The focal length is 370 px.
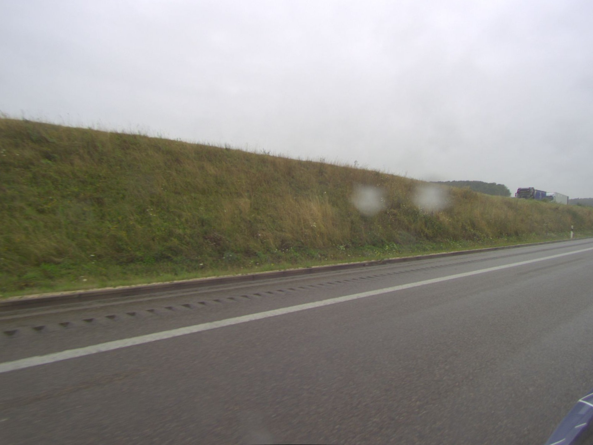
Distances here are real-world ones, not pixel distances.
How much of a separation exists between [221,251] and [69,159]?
638cm

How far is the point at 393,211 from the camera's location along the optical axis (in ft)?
71.0

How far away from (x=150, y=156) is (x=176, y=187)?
243 centimetres

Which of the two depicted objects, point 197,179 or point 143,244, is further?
point 197,179

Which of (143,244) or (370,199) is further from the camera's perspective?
(370,199)

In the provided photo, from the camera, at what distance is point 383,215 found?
20.5m

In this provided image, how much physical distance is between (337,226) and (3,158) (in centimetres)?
1276

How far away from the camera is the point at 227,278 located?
29.7 ft

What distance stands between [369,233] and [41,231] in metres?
13.1

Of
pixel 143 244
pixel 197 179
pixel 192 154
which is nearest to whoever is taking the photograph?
pixel 143 244

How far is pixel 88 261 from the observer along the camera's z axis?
31.8 ft

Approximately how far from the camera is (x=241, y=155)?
19513 mm

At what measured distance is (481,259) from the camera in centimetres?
1371

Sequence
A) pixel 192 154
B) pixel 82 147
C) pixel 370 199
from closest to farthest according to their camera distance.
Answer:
1. pixel 82 147
2. pixel 192 154
3. pixel 370 199

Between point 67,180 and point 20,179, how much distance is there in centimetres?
128

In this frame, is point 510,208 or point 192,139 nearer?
point 192,139

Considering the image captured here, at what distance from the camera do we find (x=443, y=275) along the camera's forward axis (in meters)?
9.89

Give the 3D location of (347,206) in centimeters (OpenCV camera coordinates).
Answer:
(280, -83, 2001)

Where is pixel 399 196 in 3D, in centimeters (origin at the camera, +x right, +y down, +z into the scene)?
(653, -161, 2340)

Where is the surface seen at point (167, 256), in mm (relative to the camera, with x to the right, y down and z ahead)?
(-3941, 999, 11262)

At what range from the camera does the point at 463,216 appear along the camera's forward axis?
1008 inches

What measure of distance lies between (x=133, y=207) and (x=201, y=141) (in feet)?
25.5

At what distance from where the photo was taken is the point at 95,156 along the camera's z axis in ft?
45.3
